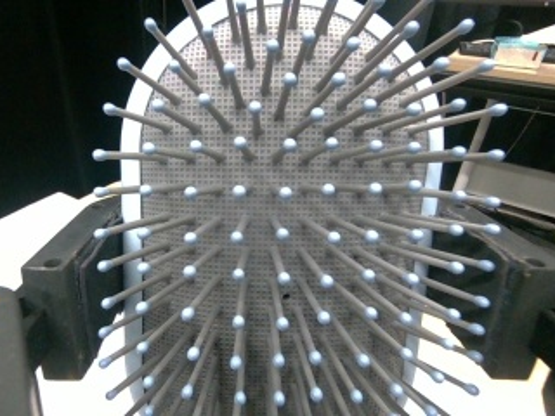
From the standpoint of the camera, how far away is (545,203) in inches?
56.64

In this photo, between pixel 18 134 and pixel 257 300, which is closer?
pixel 257 300

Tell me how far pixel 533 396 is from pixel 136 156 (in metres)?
0.304

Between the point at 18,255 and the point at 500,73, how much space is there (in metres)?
0.999

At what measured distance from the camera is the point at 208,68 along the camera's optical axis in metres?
0.087

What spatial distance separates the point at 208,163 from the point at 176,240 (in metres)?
0.020

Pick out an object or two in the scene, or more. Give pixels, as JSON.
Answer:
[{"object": "brush", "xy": [283, 226]}]

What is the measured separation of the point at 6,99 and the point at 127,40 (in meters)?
0.499

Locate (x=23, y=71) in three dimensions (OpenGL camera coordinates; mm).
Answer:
(-701, 377, -973)

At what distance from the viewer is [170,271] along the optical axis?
0.285 feet

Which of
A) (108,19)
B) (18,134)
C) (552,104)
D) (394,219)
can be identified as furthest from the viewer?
(108,19)

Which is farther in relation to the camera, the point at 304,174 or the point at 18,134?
the point at 18,134

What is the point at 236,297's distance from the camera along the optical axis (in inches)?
3.51

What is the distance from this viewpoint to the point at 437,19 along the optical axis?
1.370 meters

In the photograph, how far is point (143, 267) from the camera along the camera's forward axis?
0.079m

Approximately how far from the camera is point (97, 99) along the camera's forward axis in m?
1.250

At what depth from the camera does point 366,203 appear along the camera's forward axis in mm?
89

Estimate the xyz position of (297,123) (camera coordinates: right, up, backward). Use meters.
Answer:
(0.004, 0.019, -0.085)
